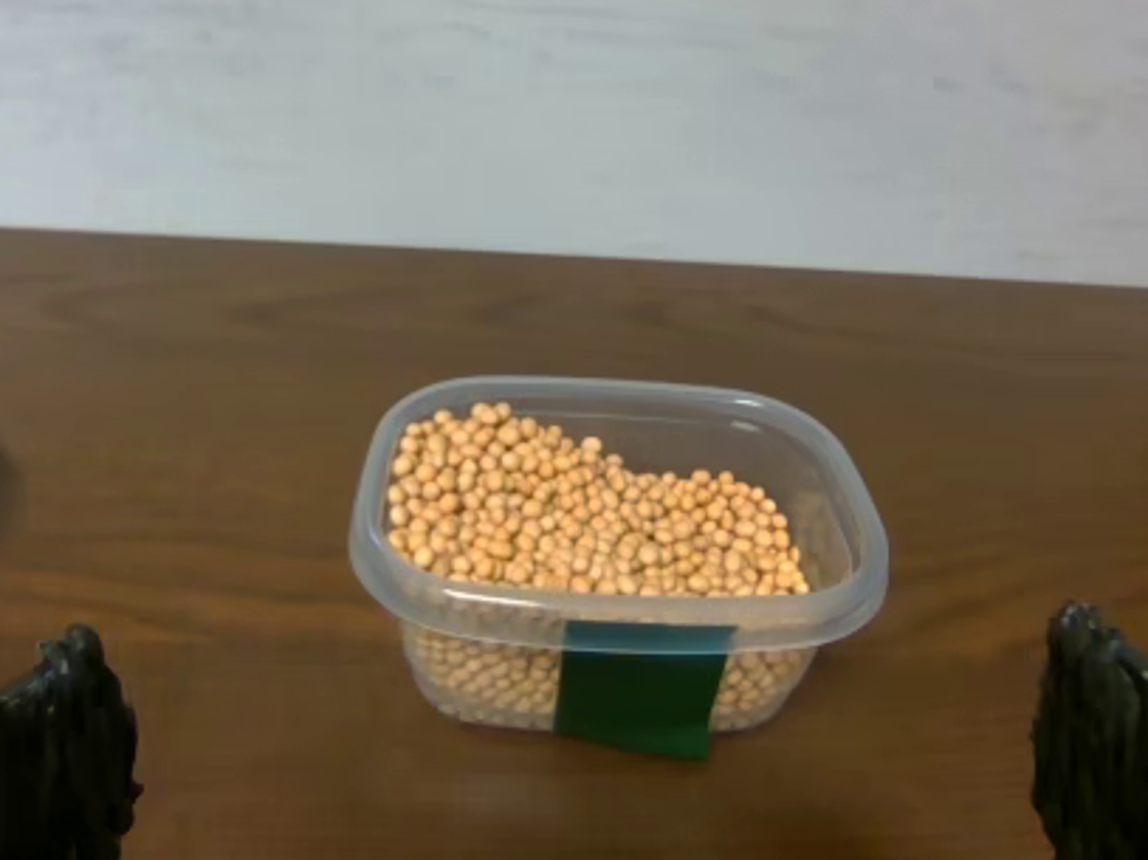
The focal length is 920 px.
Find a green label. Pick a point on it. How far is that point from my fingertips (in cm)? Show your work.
Where the fingertips would meet: pixel (561, 734), depth: about 9.5 cm
Green label: pixel (638, 697), depth: about 27.1 cm
Forward = object depth - fingertip depth = 27.1 - 9.5 = 17.6 cm
Right of the fingertips: about 2.3 cm
Down from the fingertips: about 5.4 cm
Distance = sqrt(forward^2 + right^2 + down^2) = sqrt(17.6^2 + 2.3^2 + 5.4^2) = 18.6 cm
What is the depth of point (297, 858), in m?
0.252
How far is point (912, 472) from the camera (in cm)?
43.6
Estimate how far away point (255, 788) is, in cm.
26.9
